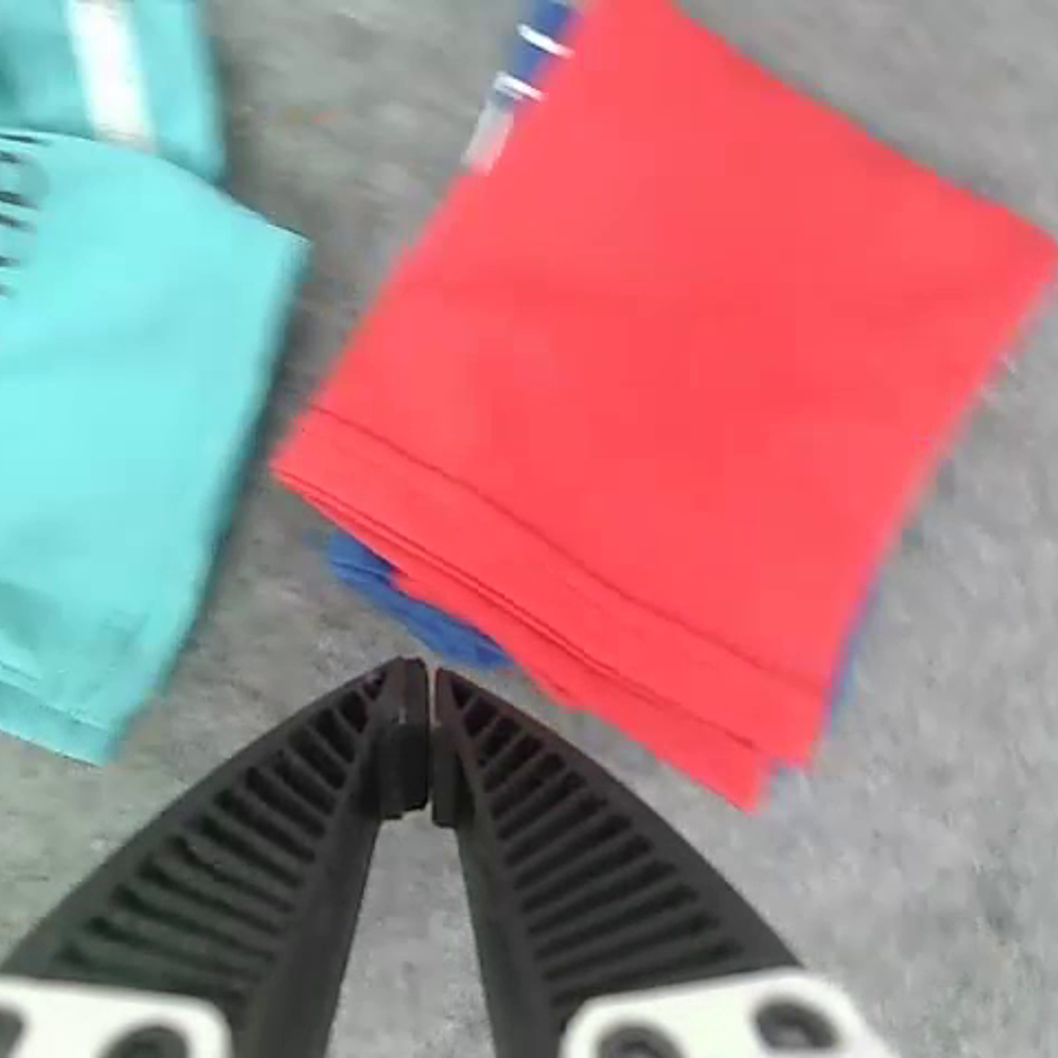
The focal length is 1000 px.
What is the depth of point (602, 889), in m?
0.092
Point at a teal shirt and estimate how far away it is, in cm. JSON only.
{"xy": [29, 318], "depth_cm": 24.7}
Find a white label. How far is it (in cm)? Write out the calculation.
Pixel: (117, 76)
Edge pixels: (82, 79), (139, 69)
Apparent size = sqrt((139 - 82)^2 + (79 - 69)^2) = 58 px
Actual size: about 1.4 cm
Distance from the camera = focal length * actual size / apparent size = 1000 * 1.4 / 58 = 24.1 cm
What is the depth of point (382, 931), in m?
0.285
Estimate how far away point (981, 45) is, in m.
0.302
